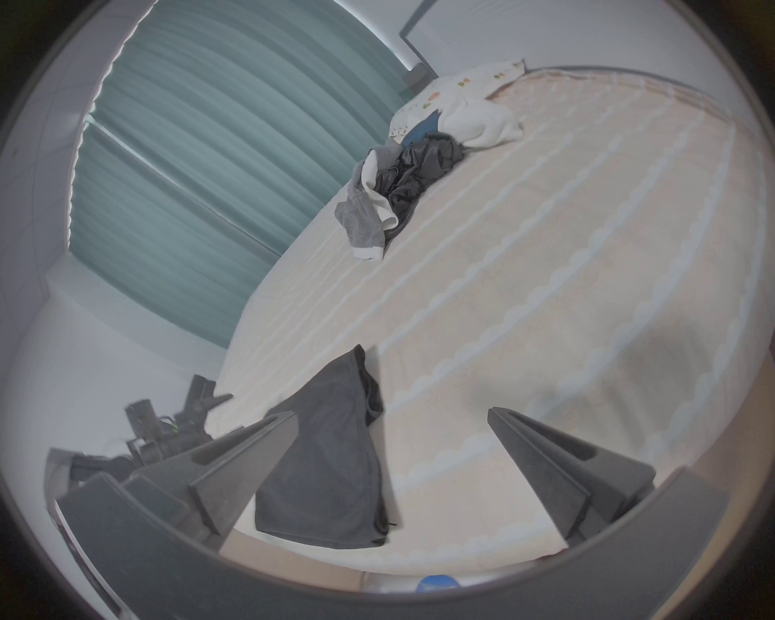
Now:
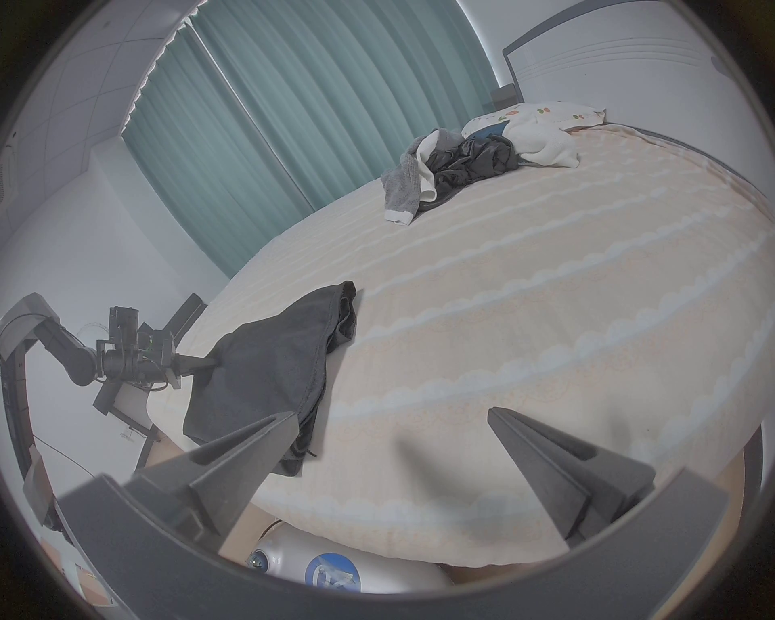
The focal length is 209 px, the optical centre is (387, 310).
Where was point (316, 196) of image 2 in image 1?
[275, 241]
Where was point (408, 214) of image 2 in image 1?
[378, 249]
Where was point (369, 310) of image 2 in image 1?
[385, 374]
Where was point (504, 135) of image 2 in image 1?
[440, 129]
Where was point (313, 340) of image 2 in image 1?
[345, 423]
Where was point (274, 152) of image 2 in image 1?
[219, 214]
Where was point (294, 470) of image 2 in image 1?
[382, 541]
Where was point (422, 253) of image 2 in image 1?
[409, 294]
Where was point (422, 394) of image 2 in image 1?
[466, 451]
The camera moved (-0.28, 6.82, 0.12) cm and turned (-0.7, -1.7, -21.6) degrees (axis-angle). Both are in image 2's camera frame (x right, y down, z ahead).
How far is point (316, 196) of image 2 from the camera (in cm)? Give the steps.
Match in image 1: (275, 241)
Lens distortion: too large to triangulate
Depth by eye: about 160.6 cm
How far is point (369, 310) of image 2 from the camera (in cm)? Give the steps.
Match in image 1: (385, 374)
Lens distortion: small
Without the rotation = (385, 374) rotated by (0.7, 1.7, 21.6) degrees = (368, 367)
Parallax in y = 367 - 310 = 57 px
Pixels from centre = 367 - 310 = 57 px
Depth = (focal length * move down - pixels from centre * move ahead) / parallax = (209 * 6.82 - 57 * 0.12) / 57 = (1425.38 - 6.84) / 57 = 1418.54 / 57 = 24.9 cm
